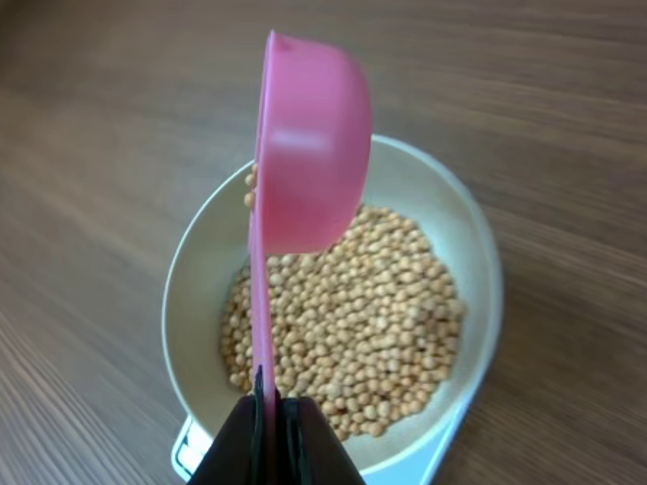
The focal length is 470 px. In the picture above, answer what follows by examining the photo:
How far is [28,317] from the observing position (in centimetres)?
43.6

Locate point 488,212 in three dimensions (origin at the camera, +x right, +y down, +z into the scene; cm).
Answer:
(10.4, -1.9, 31.0)

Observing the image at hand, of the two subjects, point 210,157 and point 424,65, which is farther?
point 210,157

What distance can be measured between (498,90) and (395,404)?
0.228 m

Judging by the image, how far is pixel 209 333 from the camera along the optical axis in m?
0.267

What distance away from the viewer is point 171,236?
1.321ft

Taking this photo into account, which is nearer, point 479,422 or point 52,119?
point 479,422

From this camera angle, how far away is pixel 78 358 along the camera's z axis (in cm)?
39.3

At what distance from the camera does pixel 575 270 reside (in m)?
0.281

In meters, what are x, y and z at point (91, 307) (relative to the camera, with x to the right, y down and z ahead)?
(-0.211, 0.059, 0.408)

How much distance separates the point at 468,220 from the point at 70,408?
35.6 cm

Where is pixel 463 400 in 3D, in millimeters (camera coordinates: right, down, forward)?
(53, 60, 183)

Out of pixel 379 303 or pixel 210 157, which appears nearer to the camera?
pixel 379 303

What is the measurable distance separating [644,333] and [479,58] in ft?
0.694

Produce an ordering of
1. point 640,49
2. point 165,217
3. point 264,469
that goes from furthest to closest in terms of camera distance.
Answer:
1. point 165,217
2. point 640,49
3. point 264,469

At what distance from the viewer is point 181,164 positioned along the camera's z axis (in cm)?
43.0

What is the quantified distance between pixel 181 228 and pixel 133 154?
0.393 ft

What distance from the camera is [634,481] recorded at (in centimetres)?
23.8

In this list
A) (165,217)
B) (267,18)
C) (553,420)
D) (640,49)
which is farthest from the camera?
(267,18)

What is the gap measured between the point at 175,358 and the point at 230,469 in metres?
0.190

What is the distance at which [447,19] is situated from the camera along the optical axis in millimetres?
377

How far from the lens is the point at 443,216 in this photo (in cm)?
23.8

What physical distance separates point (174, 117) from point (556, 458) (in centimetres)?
41.3
